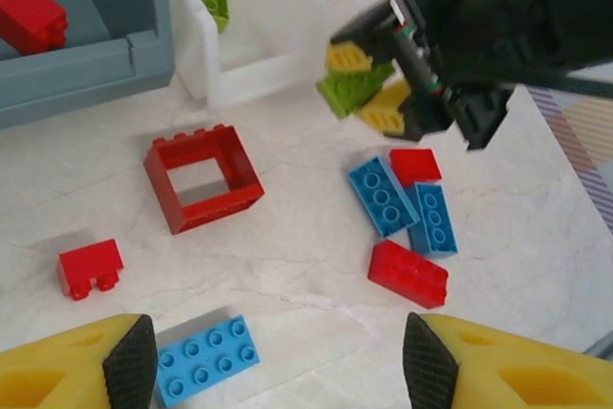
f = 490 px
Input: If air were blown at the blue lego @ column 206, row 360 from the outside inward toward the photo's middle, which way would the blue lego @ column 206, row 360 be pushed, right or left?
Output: right
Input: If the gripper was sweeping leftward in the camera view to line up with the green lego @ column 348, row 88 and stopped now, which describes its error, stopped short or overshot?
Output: overshot
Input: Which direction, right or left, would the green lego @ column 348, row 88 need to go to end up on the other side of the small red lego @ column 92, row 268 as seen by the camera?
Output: left
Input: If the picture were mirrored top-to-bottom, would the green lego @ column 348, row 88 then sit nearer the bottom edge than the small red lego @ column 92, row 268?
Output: yes
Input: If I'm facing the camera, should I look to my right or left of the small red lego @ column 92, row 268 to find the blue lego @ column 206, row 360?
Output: left
